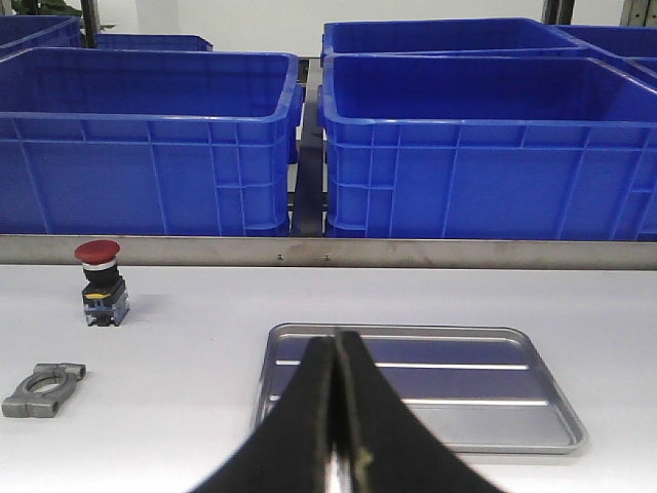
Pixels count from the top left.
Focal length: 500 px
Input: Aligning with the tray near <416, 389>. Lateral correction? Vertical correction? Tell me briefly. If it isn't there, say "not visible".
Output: That's 68 mm right and 187 mm down.
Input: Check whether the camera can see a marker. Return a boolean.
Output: False
